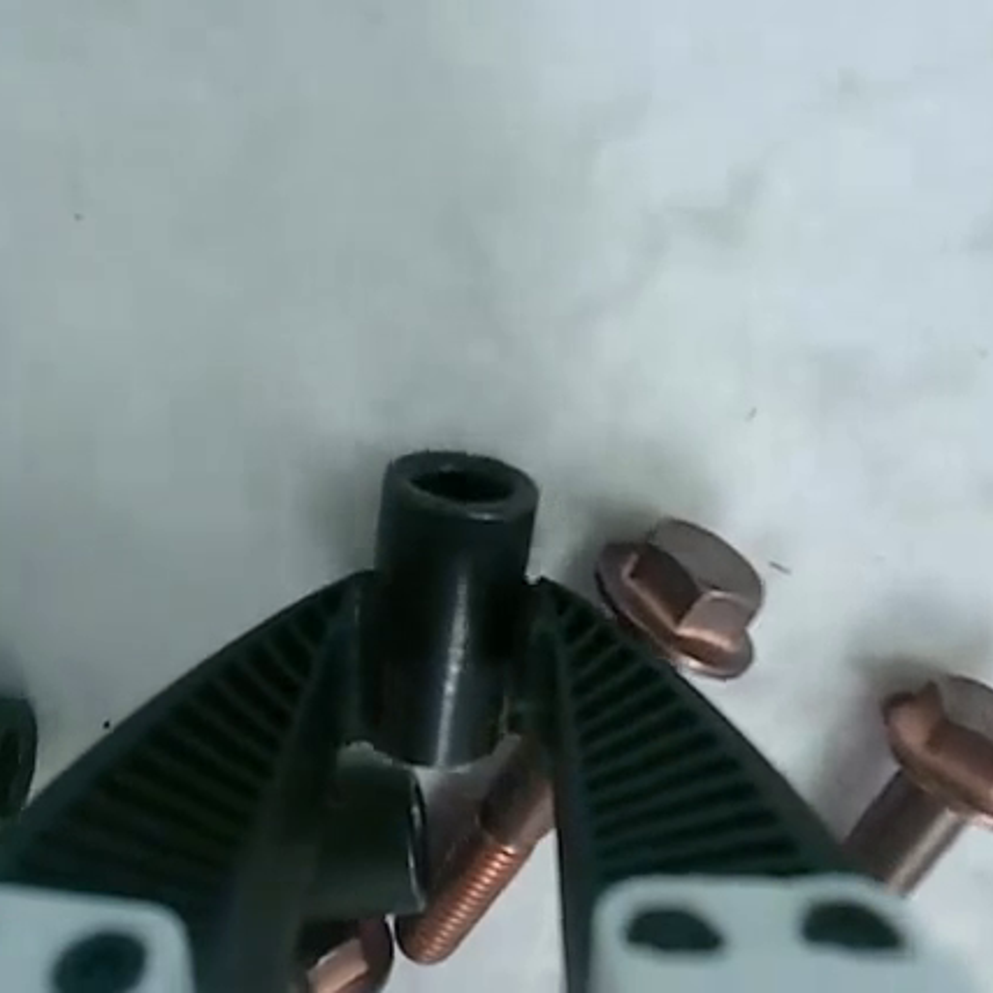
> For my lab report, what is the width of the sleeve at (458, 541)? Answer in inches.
Around 0.6 inches across.
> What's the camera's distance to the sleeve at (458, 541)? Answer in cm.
The camera is 11.1 centimetres from the sleeve at (458, 541).
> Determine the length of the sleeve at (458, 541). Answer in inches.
It's about 1.4 inches long.
